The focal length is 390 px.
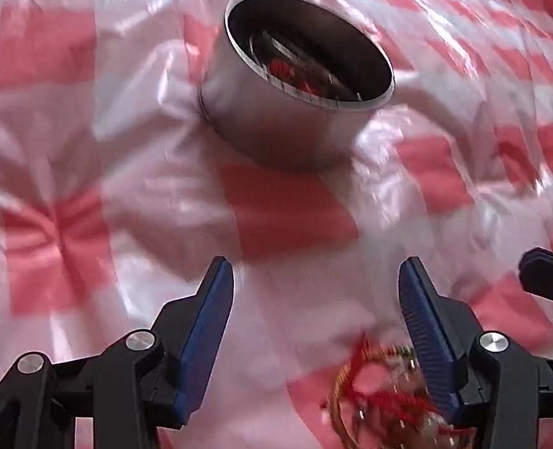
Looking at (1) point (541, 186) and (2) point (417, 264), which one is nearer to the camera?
(2) point (417, 264)

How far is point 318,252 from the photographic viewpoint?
0.599 ft

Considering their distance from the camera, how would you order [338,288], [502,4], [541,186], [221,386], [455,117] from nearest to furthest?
[221,386], [338,288], [455,117], [541,186], [502,4]

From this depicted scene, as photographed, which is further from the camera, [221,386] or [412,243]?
[412,243]

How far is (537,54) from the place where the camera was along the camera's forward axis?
410 millimetres

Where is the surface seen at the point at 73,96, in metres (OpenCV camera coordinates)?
(-0.099, -0.057, 0.162)

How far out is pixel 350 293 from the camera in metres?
0.183

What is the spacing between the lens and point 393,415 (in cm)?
15.9

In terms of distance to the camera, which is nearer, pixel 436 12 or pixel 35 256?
pixel 35 256

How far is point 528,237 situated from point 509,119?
0.112 meters

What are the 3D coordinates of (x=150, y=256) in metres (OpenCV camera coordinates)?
(-0.053, 0.014, 0.158)

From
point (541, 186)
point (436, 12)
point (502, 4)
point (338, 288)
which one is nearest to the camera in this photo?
point (338, 288)

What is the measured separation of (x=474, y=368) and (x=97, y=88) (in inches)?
7.39

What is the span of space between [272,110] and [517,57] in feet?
1.228

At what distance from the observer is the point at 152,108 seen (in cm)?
17.8

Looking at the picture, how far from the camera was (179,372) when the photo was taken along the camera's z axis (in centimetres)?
7.5

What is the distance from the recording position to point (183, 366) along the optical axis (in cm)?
7.6

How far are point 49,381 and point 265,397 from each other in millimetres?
95

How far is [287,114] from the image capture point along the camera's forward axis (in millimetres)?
168

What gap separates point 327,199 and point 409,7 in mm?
280

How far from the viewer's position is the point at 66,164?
0.160 meters

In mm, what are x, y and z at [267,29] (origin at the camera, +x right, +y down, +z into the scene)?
(-7, -112, 206)

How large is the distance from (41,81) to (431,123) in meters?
0.250
